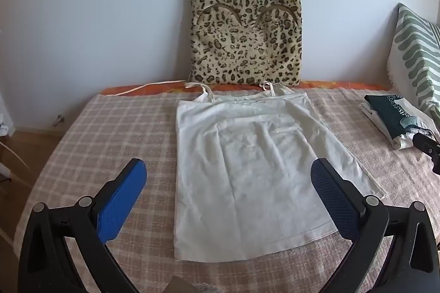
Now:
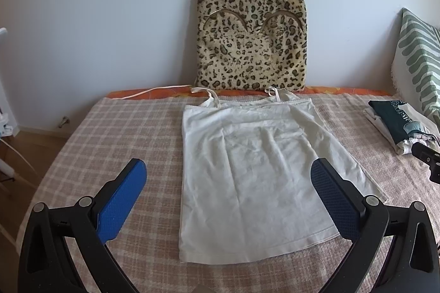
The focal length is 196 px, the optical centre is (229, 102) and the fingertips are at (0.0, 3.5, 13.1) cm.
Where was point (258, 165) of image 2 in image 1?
[254, 160]
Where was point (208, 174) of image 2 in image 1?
[202, 170]
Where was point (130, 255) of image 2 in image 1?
[125, 253]
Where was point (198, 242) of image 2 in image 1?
[193, 239]
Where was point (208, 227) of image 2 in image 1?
[203, 224]
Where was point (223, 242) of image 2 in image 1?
[218, 239]
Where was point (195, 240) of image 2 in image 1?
[190, 238]
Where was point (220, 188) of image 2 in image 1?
[215, 184]
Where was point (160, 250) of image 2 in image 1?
[155, 248]
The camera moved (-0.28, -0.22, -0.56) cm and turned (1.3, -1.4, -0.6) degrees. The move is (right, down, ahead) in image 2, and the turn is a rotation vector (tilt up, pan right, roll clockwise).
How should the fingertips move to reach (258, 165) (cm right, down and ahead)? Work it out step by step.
Same point in image 1: (254, 160)
Lens distortion: small
Corrected for the turn = (254, 160) rotated by (-1.3, 1.4, 0.6) degrees = (258, 165)
Shift in x = 258 - 258 = 0 px, too small to triangulate
Depth ≈ 35.9 cm
Right of the camera ≈ 5.7 cm
Down from the camera ≈ 12.0 cm
From the fingertips = (right, down, depth) - fingertips = (5.7, 12.0, 35.9) - (0.0, 3.5, 13.1) = (5.7, 8.5, 22.8) cm
If I closed now, would that point be between the fingertips? no
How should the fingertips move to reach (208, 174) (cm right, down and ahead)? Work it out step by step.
Same point in image 1: (202, 170)
Lens distortion: small
Corrected for the turn = (202, 170) rotated by (-1.3, 1.4, 0.6) degrees = (206, 175)
Shift in x = 206 - 208 = -2 px, too small to triangulate
Depth ≈ 33.9 cm
Right of the camera ≈ -3.9 cm
Down from the camera ≈ 13.1 cm
From the fingertips = (right, down, depth) - fingertips = (-3.9, 13.1, 33.9) - (0.0, 3.5, 13.1) = (-3.9, 9.6, 20.8) cm
If I closed now, would that point be between the fingertips? no
